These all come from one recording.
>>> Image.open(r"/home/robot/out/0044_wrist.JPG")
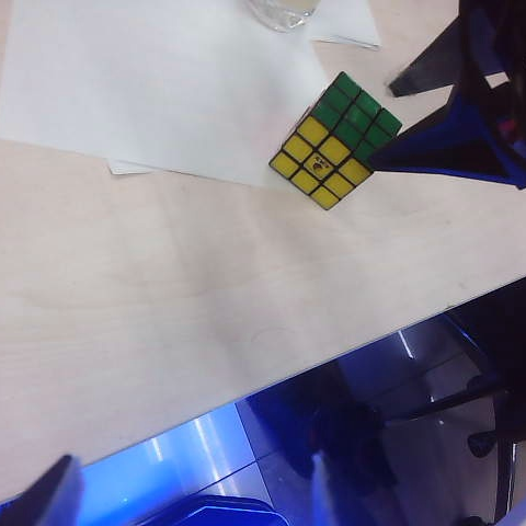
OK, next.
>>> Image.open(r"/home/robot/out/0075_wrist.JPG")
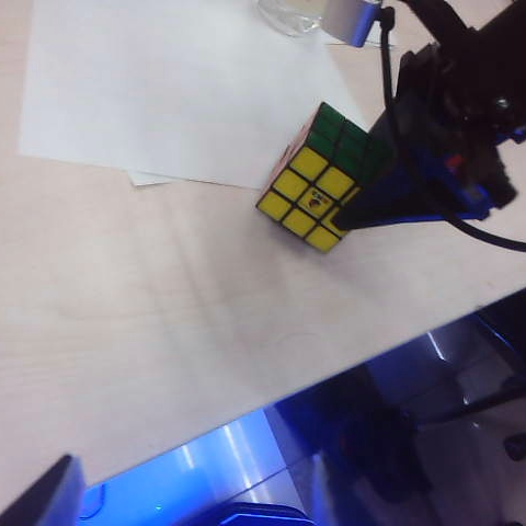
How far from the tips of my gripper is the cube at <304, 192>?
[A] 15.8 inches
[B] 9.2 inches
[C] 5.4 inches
[B]
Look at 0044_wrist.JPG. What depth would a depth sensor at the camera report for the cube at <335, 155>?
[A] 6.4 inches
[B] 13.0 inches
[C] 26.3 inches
[B]
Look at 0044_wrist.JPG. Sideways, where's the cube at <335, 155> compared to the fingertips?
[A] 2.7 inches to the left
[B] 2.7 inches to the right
[B]
